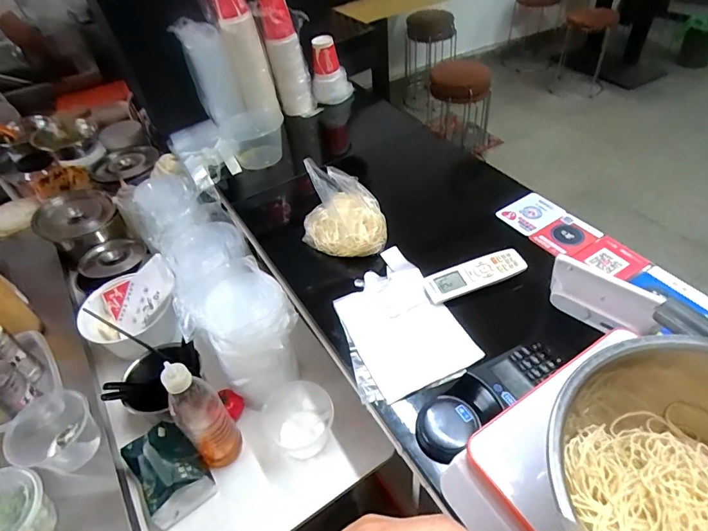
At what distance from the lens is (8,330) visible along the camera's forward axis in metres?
0.734

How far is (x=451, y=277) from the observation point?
2.264ft

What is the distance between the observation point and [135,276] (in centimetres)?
86.3

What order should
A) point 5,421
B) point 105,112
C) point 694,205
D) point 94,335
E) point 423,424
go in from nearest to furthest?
1. point 423,424
2. point 5,421
3. point 94,335
4. point 105,112
5. point 694,205

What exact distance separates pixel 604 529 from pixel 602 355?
5.69 inches

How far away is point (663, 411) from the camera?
16.90 inches

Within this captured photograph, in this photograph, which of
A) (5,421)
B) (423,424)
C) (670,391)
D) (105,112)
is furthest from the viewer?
(105,112)

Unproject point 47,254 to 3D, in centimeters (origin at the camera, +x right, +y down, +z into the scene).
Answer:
(-68.6, -2.4, 99.8)

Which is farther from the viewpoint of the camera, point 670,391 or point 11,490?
point 11,490

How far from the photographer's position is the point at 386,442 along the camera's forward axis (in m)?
0.694

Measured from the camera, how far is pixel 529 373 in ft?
1.856

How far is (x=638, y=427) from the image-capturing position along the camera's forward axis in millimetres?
433

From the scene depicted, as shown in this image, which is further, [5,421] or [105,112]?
[105,112]

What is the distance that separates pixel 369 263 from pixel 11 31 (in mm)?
1310

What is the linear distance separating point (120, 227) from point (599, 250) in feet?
3.208

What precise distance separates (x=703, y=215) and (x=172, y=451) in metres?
2.161

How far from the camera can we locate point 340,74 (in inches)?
46.02

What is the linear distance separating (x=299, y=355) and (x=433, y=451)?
0.315 m

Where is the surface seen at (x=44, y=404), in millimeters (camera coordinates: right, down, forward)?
(-469, 210, 675)

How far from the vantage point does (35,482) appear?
58.3 centimetres

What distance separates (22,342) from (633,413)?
891 mm

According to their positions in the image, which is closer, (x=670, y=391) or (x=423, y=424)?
(x=670, y=391)

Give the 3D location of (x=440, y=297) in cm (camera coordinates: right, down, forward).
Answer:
(13.1, 4.9, 67.8)
